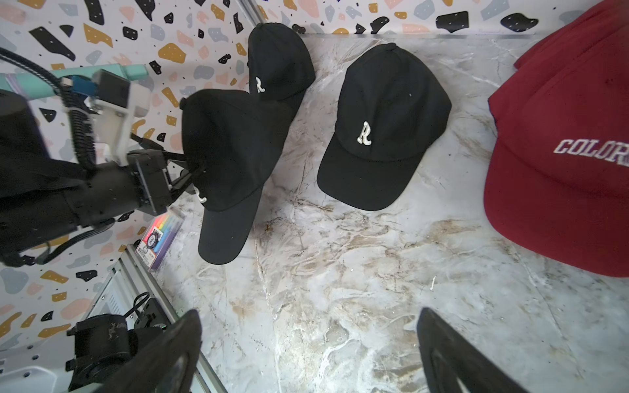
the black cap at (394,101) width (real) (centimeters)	16.9
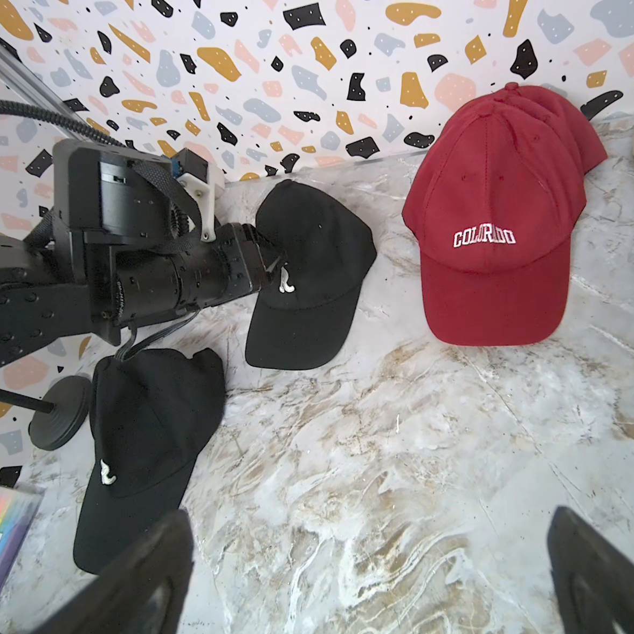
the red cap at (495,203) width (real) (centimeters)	18.9
